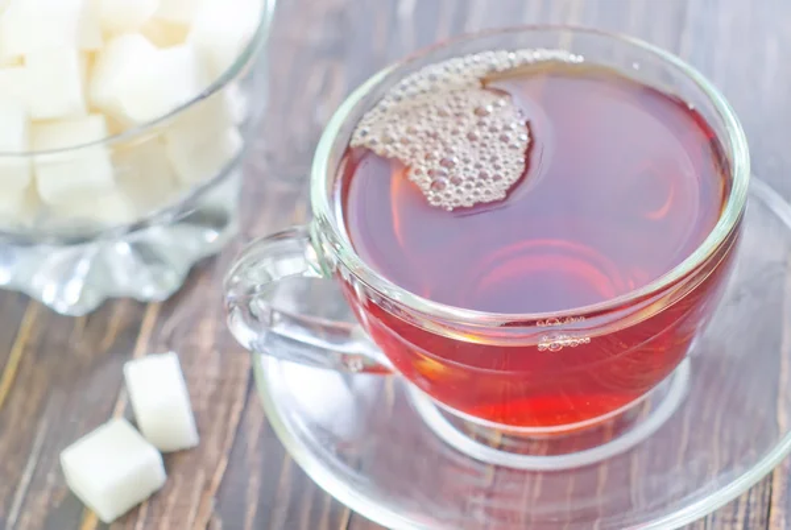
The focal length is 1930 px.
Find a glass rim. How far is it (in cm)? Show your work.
Location: (484, 317)
Edge pixels: (314, 214), (749, 166)
Size in the image = √((749 - 314)² + (214 - 166)²) = 438 px
Real size ≈ 8.9 cm
Depth = focal length × real size / size in the image = 1930 × 8.9 / 438 = 39.2 cm
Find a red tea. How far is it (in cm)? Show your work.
Location: (549, 247)
Edge pixels: (393, 363), (707, 125)
Size in the image = √((707 - 393)² + (363 - 125)²) = 394 px
Real size ≈ 8.3 cm
Depth = focal length × real size / size in the image = 1930 × 8.3 / 394 = 40.7 cm
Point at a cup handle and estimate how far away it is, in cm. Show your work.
Location: (290, 310)
Edge pixels: (239, 256), (389, 372)
Size in the image = √((389 - 239)² + (372 - 256)²) = 190 px
Real size ≈ 4.1 cm
Depth = focal length × real size / size in the image = 1930 × 4.1 / 190 = 41.6 cm
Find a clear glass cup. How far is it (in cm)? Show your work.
Location: (477, 339)
Edge pixels: (228, 323), (731, 260)
Size in the image = √((731 - 228)² + (323 - 260)²) = 507 px
Real size ≈ 10.4 cm
Depth = focal length × real size / size in the image = 1930 × 10.4 / 507 = 39.6 cm
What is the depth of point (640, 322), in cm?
37.6
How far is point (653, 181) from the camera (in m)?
0.41
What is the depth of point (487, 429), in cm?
42.1
